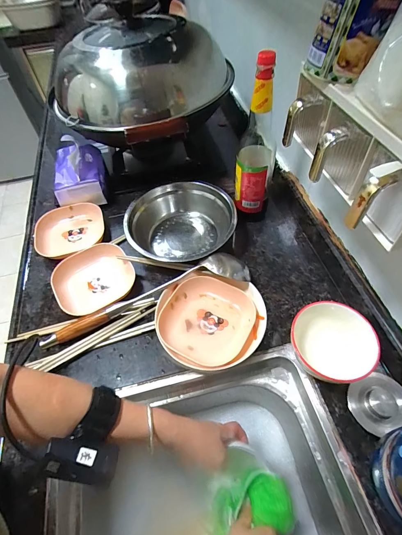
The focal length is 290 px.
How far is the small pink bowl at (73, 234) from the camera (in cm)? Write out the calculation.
Edges: (33, 242), (103, 218)
Physical size ≈ 15.5 cm
Size in the image = √((103 - 33)² + (242 - 218)²) = 74 px
Depth = focal length × physical size / size in the image = 290 × 15.5 / 74 = 60.7 cm
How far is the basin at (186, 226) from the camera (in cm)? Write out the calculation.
Edges: (123, 221), (237, 221)
Physical size ≈ 22.5 cm
Size in the image = 237 - 123 = 114 px
Depth = focal length × physical size / size in the image = 290 × 22.5 / 114 = 57.2 cm
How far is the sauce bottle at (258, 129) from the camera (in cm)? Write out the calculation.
Edges: (270, 49), (247, 214)
Physical size ≈ 28.8 cm
Size in the image = √((270 - 247)² + (214 - 49)²) = 167 px
Depth = focal length × physical size / size in the image = 290 × 28.8 / 167 = 50.0 cm
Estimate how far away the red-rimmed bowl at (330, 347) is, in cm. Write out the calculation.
Edges: (290, 342), (379, 342)
Physical size ≈ 13.1 cm
Size in the image = 379 - 290 = 89 px
Depth = focal length × physical size / size in the image = 290 × 13.1 / 89 = 42.7 cm
